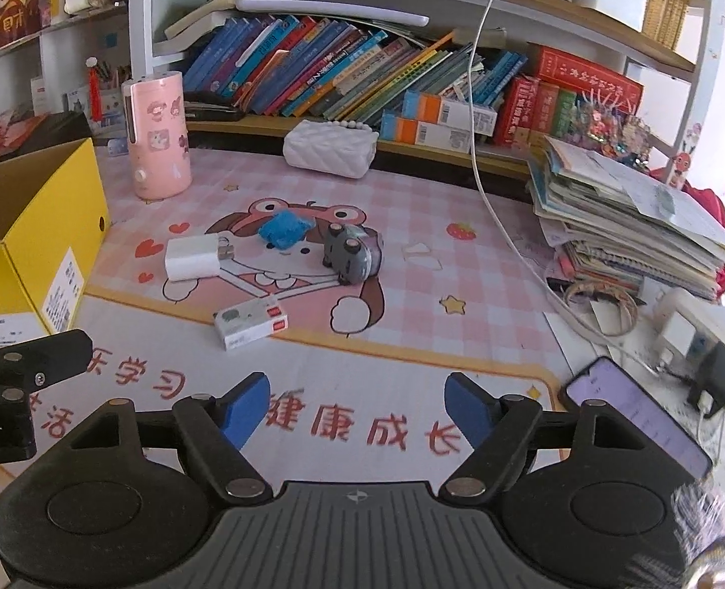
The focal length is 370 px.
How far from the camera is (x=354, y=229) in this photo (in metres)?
0.34

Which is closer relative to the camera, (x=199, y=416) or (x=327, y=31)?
(x=199, y=416)

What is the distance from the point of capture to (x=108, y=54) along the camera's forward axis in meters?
0.71

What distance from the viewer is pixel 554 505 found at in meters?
0.05

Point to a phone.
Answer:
[637,421]

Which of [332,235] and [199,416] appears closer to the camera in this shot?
[199,416]

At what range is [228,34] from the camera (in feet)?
1.71

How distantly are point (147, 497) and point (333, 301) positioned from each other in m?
0.28

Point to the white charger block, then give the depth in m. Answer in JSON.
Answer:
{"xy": [193, 258], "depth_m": 0.313}

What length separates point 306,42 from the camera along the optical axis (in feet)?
1.70

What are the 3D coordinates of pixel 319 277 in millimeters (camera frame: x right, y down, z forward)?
(-40, -16, 348)

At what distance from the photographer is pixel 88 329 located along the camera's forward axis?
263 mm

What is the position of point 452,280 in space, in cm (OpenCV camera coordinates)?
(9.0, -1.4, 36.7)

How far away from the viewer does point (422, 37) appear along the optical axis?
51.5cm

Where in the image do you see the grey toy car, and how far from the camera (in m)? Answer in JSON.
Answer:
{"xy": [351, 254], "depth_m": 0.322}

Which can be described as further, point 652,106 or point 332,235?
point 652,106

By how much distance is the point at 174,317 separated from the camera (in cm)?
28.9

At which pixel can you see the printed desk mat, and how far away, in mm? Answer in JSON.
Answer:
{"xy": [369, 348], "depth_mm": 290}

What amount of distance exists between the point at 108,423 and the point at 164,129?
16.87 inches

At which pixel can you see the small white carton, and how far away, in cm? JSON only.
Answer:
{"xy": [251, 321], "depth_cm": 27.7}

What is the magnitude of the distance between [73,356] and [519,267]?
41.1 cm

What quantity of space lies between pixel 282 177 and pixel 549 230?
0.36 m
